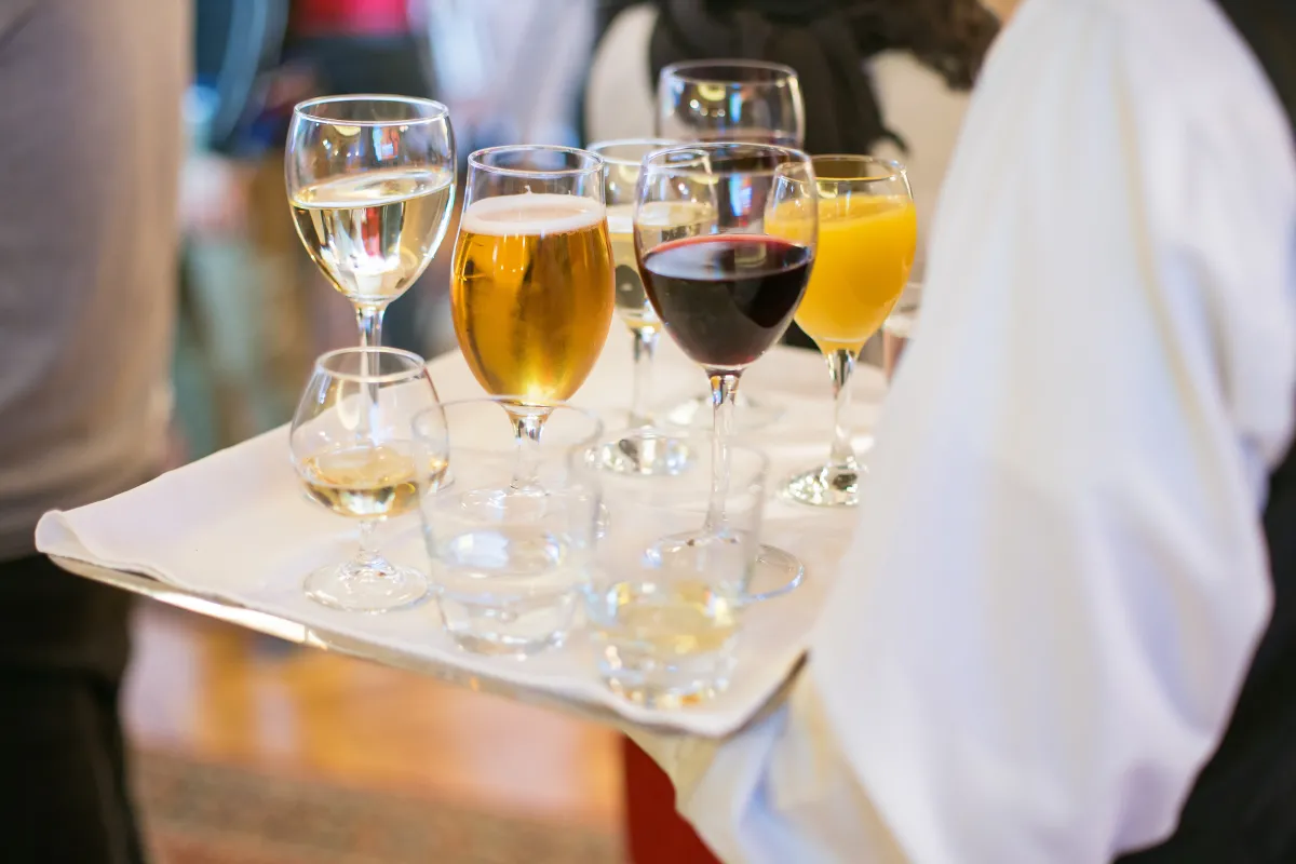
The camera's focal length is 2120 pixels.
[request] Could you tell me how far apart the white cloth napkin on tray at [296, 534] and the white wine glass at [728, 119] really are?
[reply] 35.3cm
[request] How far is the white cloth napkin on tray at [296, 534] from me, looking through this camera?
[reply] 90.9cm
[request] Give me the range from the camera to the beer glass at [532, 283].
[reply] 89.5cm
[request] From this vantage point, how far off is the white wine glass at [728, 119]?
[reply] 111.8cm
